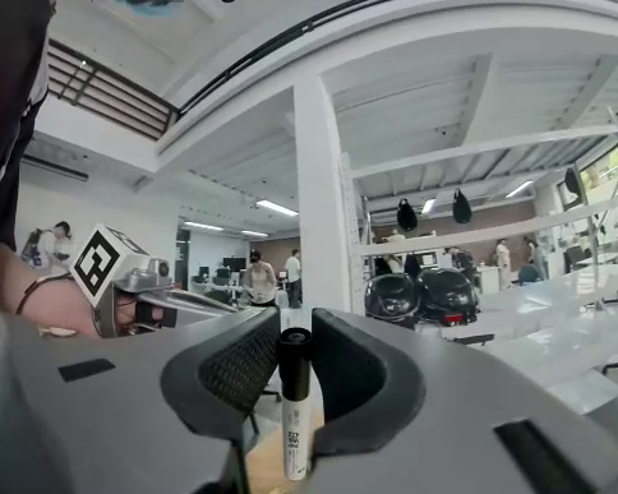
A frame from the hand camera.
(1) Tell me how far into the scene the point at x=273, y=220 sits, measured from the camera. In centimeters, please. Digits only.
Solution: 557.8
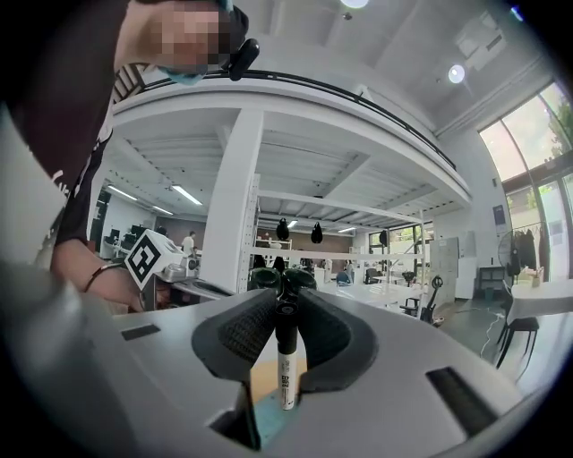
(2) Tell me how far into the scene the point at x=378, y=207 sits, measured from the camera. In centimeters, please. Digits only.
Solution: 368.8
